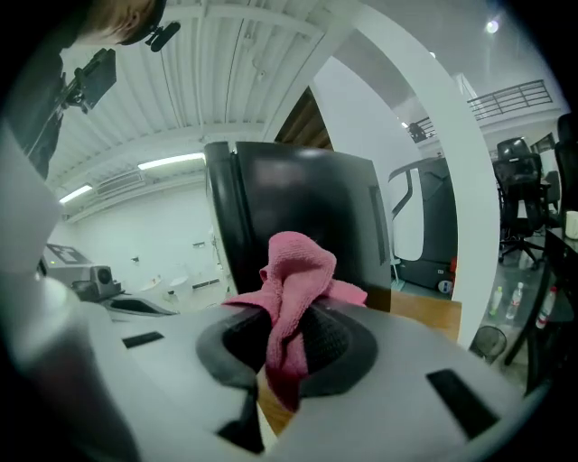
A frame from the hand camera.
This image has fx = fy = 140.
The camera is separated from point <191, 185> by 3035mm.
The distance of the cloth near <294, 280> from point <209, 279> is about 3889mm.
Measured point to point, point <256, 118> and point <191, 185> are 2349mm apart.
The 3D distance between point <273, 287> and point <328, 113> comes to 1713mm.
From the viewpoint of this photo, point <273, 287> is 94mm away.
The distance between the camera and point <310, 266> comes out to 93mm.
The camera is separated from the cloth near <294, 280> by 92mm.
